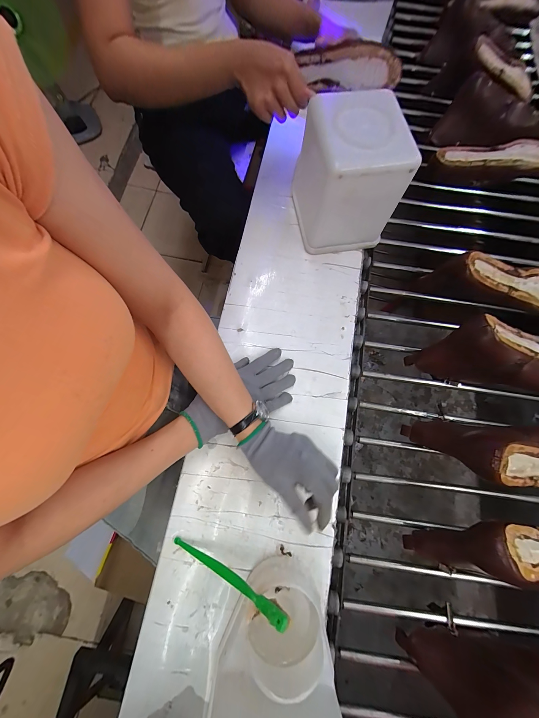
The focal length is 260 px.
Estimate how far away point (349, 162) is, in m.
0.359
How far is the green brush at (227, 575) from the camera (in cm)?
31.3
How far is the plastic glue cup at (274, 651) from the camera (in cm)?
31.2
